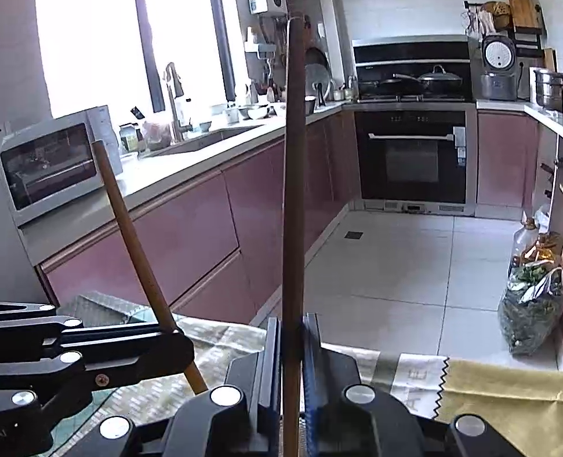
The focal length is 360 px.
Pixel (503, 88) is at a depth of 184 cm.
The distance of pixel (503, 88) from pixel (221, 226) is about 195 cm.
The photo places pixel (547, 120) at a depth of 123 cm.
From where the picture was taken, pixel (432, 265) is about 177 cm away.
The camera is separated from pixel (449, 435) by 6 cm.
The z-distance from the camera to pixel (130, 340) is 12 cm.
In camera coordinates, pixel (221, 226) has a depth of 127 cm.
